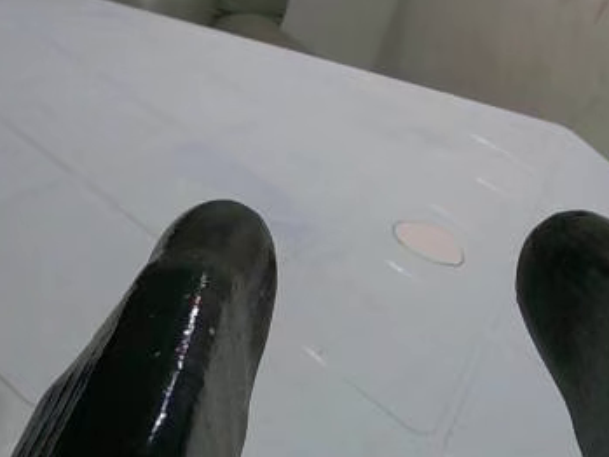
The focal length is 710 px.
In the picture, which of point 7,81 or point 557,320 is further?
point 7,81

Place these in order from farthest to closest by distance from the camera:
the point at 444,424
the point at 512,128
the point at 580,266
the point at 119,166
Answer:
1. the point at 512,128
2. the point at 119,166
3. the point at 444,424
4. the point at 580,266

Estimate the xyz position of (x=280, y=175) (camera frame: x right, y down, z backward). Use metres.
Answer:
(-0.015, -0.036, -0.478)

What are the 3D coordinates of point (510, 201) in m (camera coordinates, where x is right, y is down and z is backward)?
(0.174, -0.023, -0.591)

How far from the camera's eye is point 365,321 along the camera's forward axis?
0.35m

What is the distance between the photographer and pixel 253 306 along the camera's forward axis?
8.8 centimetres

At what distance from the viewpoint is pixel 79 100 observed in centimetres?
47.6

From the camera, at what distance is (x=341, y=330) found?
34.0cm

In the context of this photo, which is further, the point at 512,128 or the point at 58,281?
the point at 512,128

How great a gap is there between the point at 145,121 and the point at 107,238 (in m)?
0.16

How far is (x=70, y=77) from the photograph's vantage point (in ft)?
1.66

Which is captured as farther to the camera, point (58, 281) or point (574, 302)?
point (58, 281)

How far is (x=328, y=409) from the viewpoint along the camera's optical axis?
0.943ft

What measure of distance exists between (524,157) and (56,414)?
0.71m

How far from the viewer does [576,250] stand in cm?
8.8

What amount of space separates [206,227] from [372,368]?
0.24 metres

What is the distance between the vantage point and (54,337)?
0.902ft

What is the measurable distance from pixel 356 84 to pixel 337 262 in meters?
0.40

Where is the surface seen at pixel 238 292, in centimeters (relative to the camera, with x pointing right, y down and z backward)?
(-0.7, 0.7, -7.8)

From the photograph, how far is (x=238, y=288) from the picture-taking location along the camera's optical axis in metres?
0.08

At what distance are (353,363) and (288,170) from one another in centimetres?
20.2

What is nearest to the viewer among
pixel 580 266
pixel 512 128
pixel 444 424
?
pixel 580 266

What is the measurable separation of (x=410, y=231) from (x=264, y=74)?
0.28m
